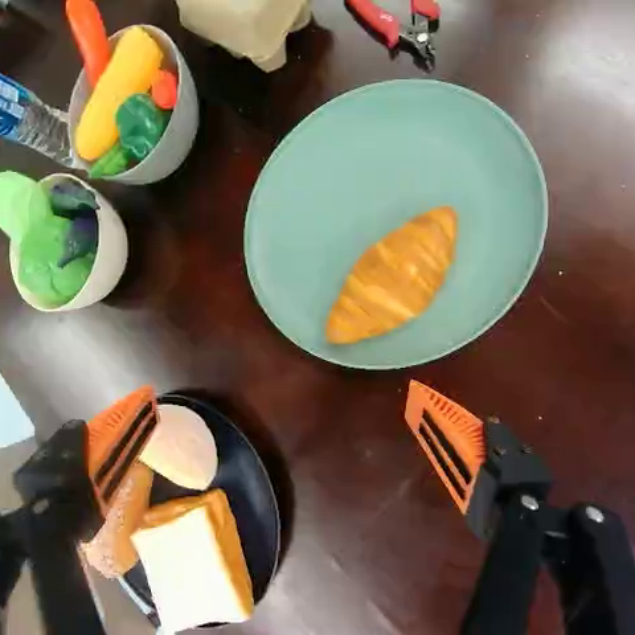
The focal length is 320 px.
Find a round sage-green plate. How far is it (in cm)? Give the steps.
Pixel: (296, 200)
Edges: (311, 112), (478, 335)
Size in the image = √((478 − 311)² + (335 − 112)²) = 279 px
Real size ≈ 25.6 cm
Depth = focal length × real size / size in the image = 320 × 25.6 / 279 = 29.4 cm
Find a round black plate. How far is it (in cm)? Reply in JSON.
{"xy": [249, 462], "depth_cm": 33.1}
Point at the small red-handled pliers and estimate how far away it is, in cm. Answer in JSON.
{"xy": [375, 20], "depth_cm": 29.3}
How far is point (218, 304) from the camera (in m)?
0.362
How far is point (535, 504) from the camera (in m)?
0.103
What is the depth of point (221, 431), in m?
0.346
